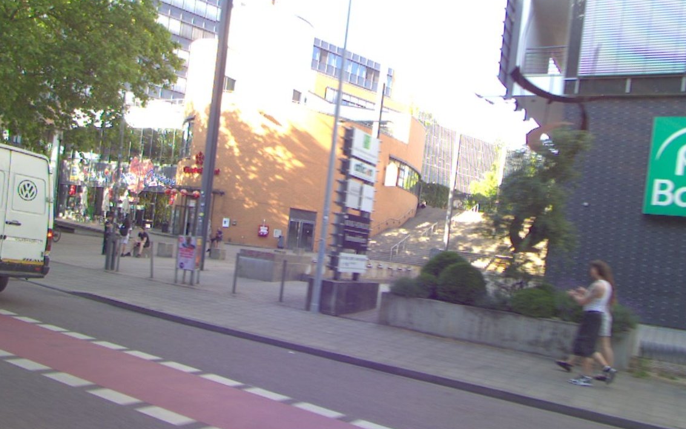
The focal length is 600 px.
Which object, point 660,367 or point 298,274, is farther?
point 298,274

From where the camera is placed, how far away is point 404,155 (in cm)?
5730

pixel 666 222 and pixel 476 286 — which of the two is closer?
pixel 476 286

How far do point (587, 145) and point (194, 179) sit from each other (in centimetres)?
3939

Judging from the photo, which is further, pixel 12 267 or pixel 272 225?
pixel 272 225

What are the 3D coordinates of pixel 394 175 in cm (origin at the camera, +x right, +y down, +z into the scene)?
(457, -328, 5349)

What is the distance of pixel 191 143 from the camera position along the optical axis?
47.4m

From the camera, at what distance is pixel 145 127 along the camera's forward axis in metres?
59.5

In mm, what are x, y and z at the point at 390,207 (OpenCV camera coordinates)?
(4362, -585, 55503)

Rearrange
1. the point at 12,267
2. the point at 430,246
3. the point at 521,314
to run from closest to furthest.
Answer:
the point at 12,267 < the point at 521,314 < the point at 430,246

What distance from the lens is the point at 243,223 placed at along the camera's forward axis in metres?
45.9

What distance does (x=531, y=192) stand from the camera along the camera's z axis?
10.9 meters

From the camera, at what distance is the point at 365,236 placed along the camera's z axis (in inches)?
566

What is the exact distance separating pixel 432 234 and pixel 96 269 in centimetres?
3790

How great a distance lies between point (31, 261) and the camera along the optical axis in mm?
10076

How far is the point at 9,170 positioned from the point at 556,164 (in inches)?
372

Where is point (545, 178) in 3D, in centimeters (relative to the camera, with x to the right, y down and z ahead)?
(392, -66, 1168)

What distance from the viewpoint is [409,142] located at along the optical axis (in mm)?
58264

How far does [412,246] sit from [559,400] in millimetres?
40196

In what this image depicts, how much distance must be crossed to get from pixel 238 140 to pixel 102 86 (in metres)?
20.2

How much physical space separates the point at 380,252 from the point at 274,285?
3027 cm

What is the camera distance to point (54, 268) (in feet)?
34.2

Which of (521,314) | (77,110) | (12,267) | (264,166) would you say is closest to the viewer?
(12,267)
